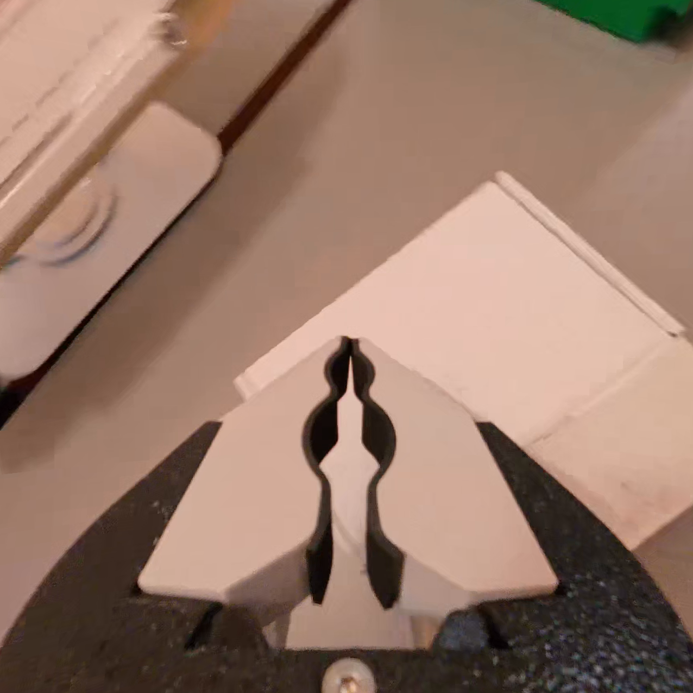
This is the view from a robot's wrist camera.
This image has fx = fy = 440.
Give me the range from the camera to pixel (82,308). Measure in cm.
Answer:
About 31.5 centimeters.
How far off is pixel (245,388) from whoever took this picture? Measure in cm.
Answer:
About 20.2 centimeters.
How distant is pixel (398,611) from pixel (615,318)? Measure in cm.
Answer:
About 16.2 centimeters.
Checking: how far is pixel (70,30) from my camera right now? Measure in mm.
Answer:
About 213 millimeters.
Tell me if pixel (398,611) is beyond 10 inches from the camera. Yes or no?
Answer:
No.
